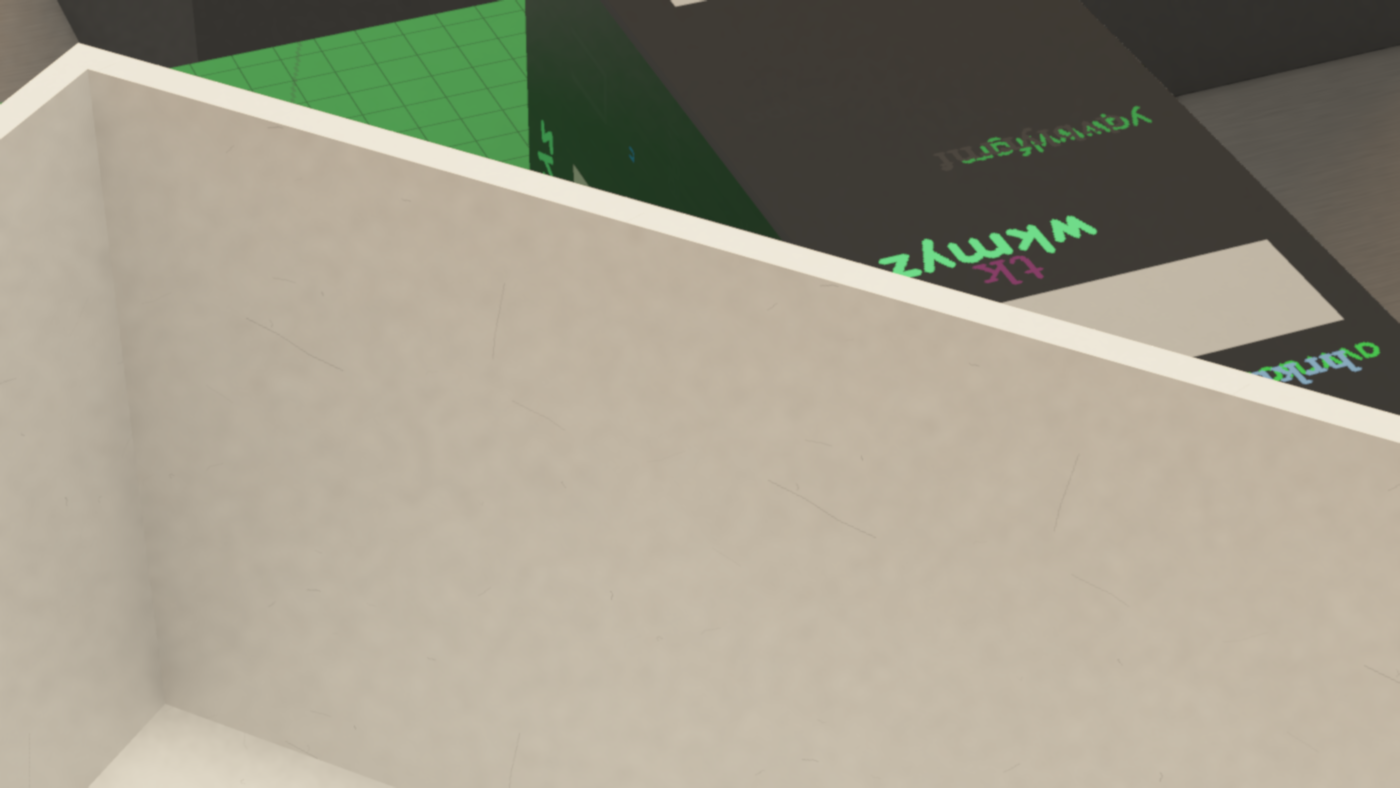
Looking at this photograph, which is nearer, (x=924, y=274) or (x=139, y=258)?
(x=139, y=258)

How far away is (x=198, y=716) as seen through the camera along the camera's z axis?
1.674 ft

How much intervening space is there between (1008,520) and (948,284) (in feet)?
0.273

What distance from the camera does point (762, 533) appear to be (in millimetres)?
433

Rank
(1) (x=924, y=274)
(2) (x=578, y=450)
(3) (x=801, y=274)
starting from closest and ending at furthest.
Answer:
(3) (x=801, y=274), (2) (x=578, y=450), (1) (x=924, y=274)

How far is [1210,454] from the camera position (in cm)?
39.2

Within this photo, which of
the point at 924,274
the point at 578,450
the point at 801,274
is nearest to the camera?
the point at 801,274

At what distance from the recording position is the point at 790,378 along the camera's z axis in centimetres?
41.5

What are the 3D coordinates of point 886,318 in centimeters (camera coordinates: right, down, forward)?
(2.3, -0.9, 40.3)

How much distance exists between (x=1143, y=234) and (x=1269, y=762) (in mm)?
111

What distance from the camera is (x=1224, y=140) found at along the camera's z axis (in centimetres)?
193.7

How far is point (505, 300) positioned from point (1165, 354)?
9.1 centimetres

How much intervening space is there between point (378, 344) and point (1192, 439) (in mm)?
118

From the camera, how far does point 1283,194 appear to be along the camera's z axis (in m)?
1.891

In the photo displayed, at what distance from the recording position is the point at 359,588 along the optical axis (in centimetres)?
47.6

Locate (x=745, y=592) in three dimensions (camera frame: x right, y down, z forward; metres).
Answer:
(0.006, 0.027, 0.440)

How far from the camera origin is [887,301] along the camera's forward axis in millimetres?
401

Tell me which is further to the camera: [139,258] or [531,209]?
[139,258]

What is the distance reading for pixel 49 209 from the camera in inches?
17.45

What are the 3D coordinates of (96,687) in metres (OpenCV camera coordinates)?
(-0.091, 0.044, 0.491)

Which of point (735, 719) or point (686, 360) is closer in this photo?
point (686, 360)

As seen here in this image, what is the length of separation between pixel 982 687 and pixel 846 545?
2.6 centimetres

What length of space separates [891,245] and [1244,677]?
0.113m
